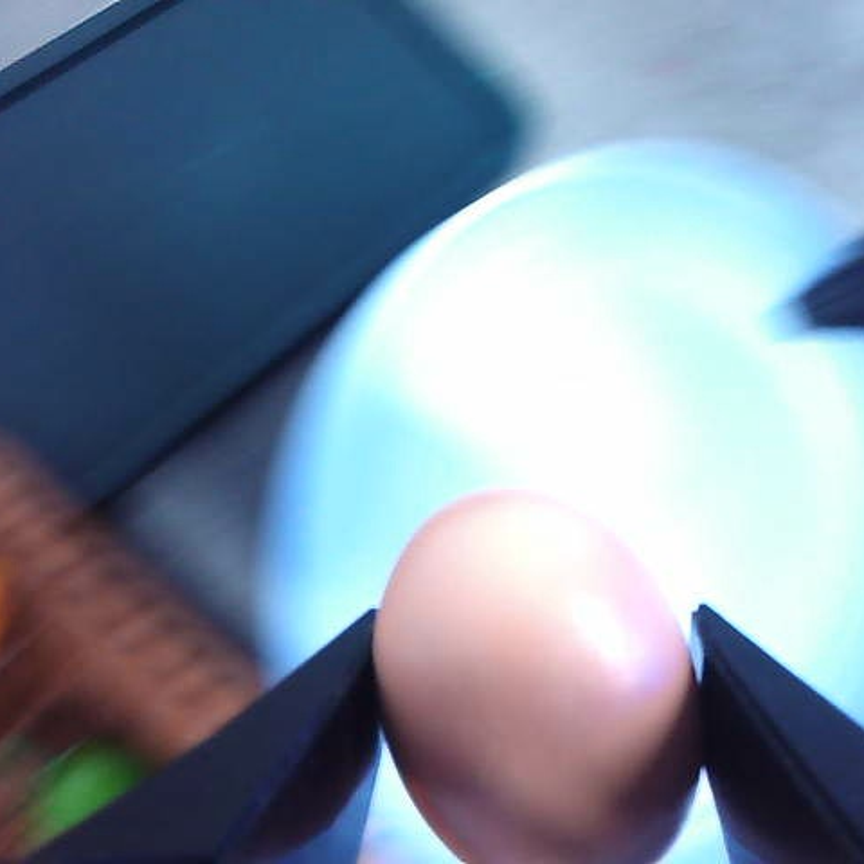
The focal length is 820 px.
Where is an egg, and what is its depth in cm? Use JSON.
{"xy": [535, 666], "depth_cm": 9.6}
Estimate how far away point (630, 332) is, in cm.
30.0
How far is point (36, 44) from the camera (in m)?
0.35
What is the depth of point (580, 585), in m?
0.10
